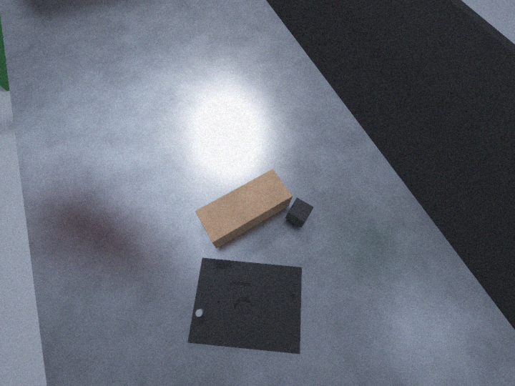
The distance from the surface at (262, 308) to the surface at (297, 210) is 17.6 cm.
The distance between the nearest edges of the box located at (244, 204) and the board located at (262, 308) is 1.9 cm.
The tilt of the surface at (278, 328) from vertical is 90 degrees.
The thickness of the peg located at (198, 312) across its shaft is 1.1 cm.
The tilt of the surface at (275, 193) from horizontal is 0 degrees.
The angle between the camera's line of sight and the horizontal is 67 degrees.
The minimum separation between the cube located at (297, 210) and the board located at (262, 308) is 7.4 cm.
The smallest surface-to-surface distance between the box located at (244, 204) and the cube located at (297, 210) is 0.7 cm.
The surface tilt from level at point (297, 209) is 0 degrees.
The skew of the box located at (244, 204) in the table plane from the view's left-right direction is 32 degrees.
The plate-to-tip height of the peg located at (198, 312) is 1.3 cm.
